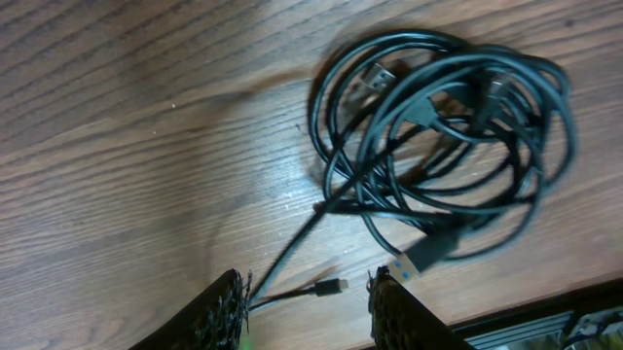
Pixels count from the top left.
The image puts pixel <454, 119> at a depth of 17.4 cm.
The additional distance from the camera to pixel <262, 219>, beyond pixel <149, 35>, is 8.2 cm.
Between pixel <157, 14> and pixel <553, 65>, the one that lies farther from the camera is pixel <553, 65>.
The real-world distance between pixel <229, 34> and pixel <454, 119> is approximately 12.4 cm.
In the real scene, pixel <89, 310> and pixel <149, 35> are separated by 23.5 cm, point to point.
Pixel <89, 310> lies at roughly 25.3 cm from the camera.
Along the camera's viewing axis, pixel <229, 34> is 13.8 cm out.
